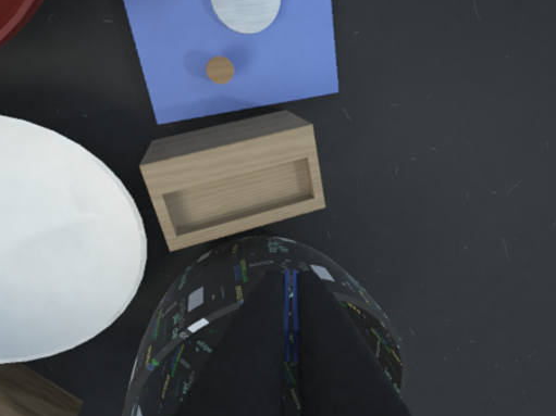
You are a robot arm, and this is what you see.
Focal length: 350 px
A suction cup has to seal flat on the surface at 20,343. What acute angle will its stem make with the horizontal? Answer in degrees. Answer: 38 deg
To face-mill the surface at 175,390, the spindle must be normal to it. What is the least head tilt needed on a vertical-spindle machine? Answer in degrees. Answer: 75 deg
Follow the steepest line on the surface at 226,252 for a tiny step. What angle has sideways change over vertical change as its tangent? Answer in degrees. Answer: 13 deg
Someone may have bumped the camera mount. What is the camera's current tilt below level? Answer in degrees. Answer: 63 deg
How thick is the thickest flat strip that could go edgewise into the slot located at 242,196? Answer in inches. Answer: 1 inch
